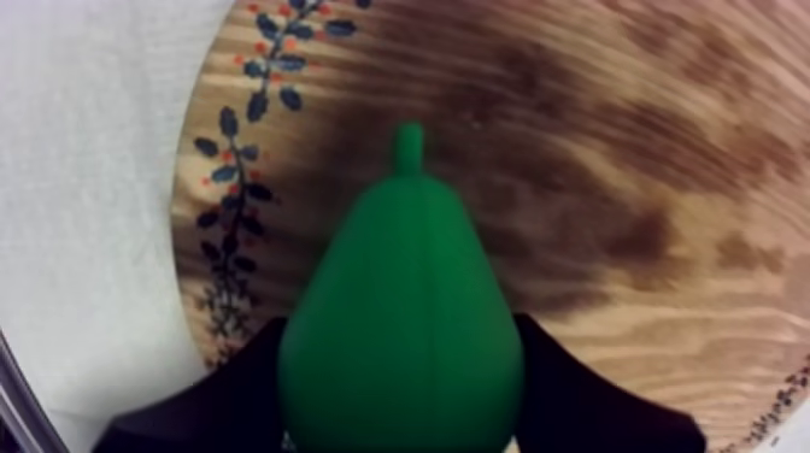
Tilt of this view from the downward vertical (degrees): 24 degrees
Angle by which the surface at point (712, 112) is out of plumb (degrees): 90 degrees
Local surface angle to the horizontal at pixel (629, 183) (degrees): 1 degree
